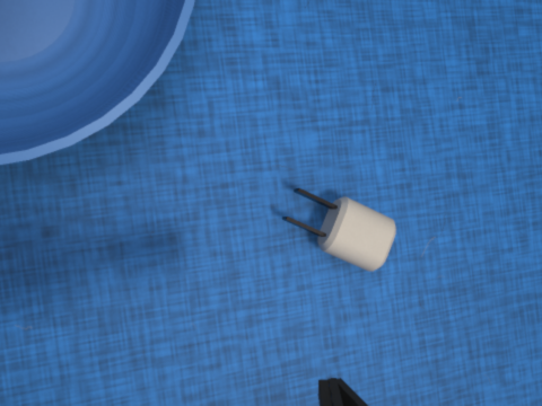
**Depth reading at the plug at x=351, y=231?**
19.9 centimetres.

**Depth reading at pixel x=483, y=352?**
23.4 centimetres.

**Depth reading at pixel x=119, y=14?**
18.7 centimetres.

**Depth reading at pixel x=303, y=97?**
21.4 centimetres.

